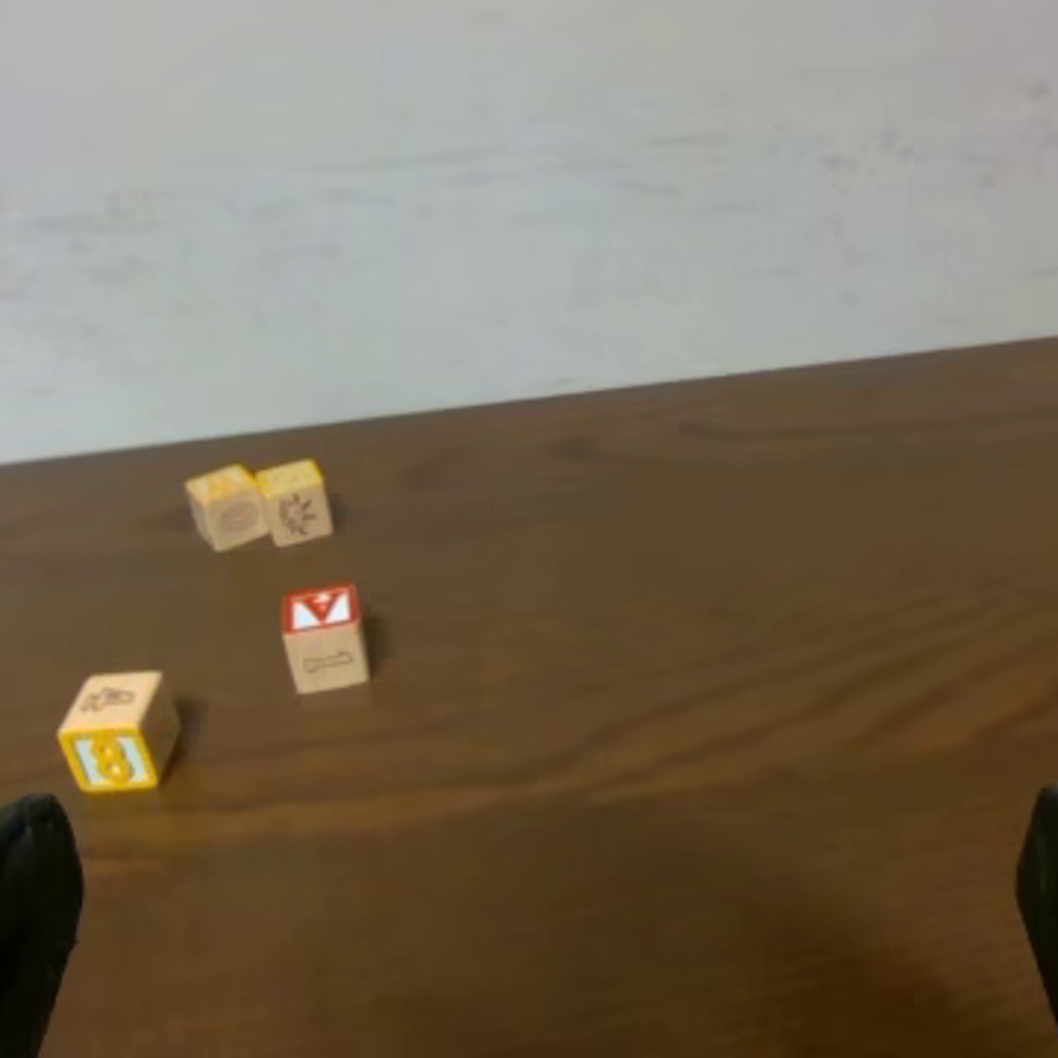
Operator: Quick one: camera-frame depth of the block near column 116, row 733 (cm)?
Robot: 33.3 cm
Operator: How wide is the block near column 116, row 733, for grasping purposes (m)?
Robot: 0.041 m
